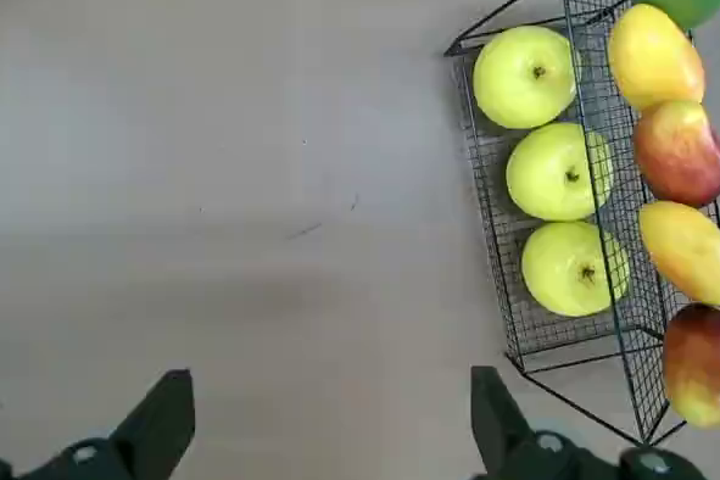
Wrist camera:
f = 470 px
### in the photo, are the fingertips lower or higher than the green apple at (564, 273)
In the photo, the fingertips appear lower than the green apple at (564, 273).

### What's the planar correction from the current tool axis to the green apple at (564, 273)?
The alignment correction needed for the green apple at (564, 273) in the gripper's own frame is 22.5 centimeters to the right and 5.9 centimeters down.

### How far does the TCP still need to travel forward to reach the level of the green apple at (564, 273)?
34.7 centimeters more.

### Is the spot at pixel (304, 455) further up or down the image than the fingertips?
The spot at pixel (304, 455) is further down in the image.

